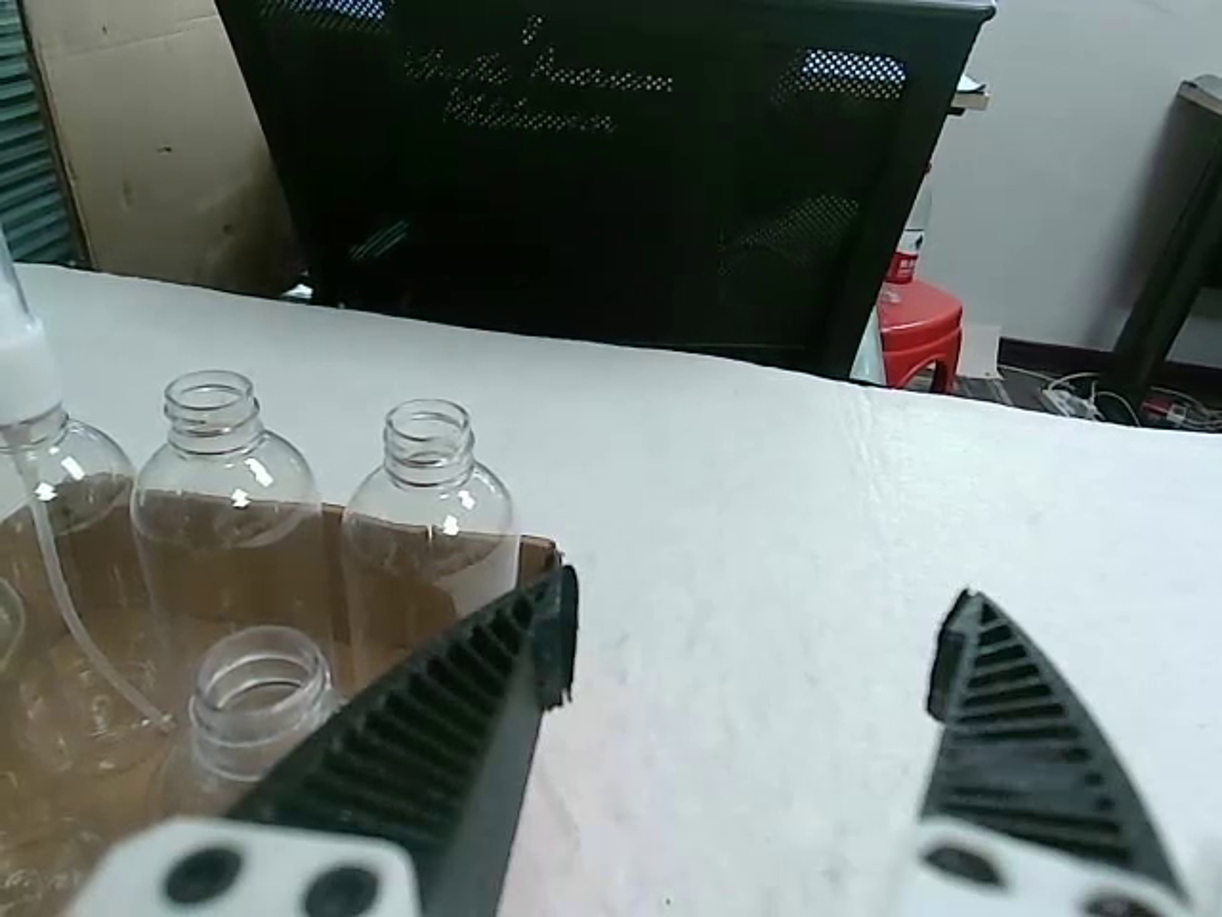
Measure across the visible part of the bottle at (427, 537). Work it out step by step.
Physical size: about 3.9 cm
Edge pixels: (342, 548), (515, 527)
Size in pixels = sqrt((515 - 342)^2 + (548 - 527)^2) = 174 px
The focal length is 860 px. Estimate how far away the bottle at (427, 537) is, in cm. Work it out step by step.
Depth = focal length * physical size / size in pixels = 860 * 3.9 / 174 = 19.3 cm
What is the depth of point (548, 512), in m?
0.347
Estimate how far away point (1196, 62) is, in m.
1.751
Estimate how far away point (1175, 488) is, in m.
0.404
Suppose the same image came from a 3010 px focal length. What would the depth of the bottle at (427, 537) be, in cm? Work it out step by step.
Depth = focal length * physical size / size in pixels = 3010 * 3.9 / 174 = 67.5 cm
